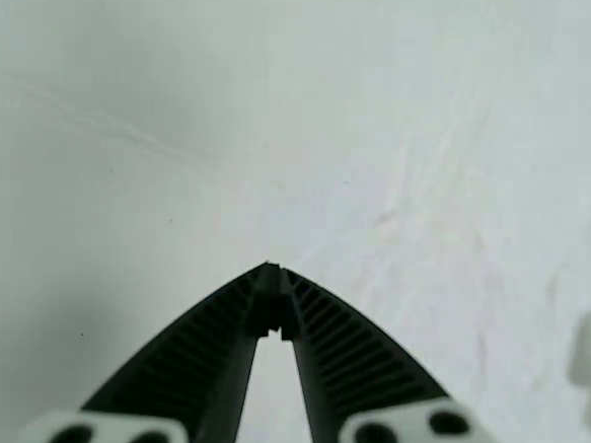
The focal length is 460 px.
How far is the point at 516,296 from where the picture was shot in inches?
8.63

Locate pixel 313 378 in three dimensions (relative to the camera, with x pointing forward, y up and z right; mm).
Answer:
(92, -31, 4)

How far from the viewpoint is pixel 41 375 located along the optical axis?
0.777ft

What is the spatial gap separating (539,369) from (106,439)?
20.7 centimetres

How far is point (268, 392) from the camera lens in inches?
8.93

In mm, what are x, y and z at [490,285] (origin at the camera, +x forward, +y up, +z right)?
(220, -31, 94)

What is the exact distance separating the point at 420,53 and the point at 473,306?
0.418 ft

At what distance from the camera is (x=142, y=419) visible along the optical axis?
0.08 m

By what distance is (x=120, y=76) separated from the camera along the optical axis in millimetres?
240

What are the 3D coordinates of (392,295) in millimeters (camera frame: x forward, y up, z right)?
(224, -36, 48)

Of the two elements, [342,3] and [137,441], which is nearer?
[137,441]

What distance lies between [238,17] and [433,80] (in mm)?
105

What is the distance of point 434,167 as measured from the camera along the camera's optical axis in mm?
225

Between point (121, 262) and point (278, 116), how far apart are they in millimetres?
109

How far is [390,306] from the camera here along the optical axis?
224 mm

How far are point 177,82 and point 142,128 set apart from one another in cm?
3.0

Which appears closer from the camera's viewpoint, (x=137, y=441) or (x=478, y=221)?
(x=137, y=441)

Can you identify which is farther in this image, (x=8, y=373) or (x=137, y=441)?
(x=8, y=373)

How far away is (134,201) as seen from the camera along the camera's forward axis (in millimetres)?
237

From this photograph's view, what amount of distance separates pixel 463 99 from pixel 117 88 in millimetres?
177

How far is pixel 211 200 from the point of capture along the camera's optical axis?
0.766 ft
